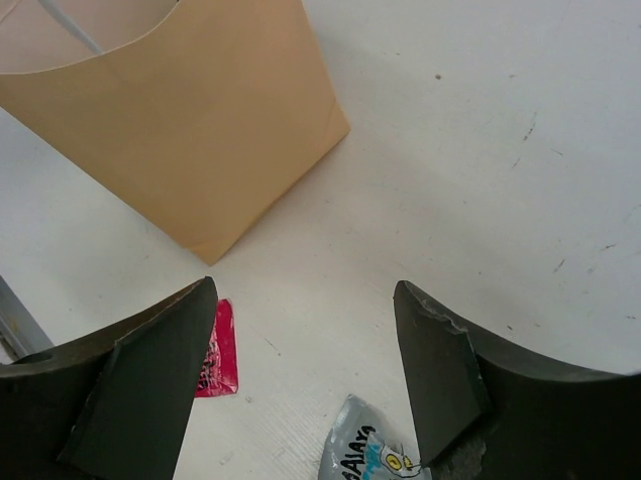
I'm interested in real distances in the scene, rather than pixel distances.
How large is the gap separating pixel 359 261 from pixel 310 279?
50mm

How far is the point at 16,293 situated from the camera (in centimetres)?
44.9

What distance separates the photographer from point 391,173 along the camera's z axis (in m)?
0.398

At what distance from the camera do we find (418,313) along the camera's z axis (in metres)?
0.113

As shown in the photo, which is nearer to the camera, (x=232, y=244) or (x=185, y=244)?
(x=185, y=244)

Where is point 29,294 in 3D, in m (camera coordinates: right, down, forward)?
(-0.330, 0.063, 0.444)

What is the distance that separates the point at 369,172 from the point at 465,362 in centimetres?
34.0

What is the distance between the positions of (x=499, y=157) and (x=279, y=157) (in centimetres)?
21.1

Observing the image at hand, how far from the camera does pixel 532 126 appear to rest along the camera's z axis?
38.2 cm

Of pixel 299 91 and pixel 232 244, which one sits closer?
pixel 299 91

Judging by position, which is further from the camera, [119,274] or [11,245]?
[11,245]

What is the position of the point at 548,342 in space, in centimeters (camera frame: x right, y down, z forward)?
(18.6, 8.4, 31.8)

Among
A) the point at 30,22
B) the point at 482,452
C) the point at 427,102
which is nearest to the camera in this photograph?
the point at 482,452

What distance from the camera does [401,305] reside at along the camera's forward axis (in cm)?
13.9

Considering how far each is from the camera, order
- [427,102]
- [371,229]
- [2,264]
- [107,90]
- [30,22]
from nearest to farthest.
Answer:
[107,90]
[30,22]
[371,229]
[427,102]
[2,264]

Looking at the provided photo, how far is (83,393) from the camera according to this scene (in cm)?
6.7

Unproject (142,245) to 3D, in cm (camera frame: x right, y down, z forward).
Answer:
(-19.5, 0.6, 43.3)

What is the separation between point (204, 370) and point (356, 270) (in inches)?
6.72

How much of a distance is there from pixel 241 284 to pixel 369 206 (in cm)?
14.9

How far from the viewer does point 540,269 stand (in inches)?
13.30

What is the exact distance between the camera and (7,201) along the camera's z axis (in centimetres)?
49.9

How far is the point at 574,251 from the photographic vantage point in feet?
1.105

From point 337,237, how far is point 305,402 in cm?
15.5
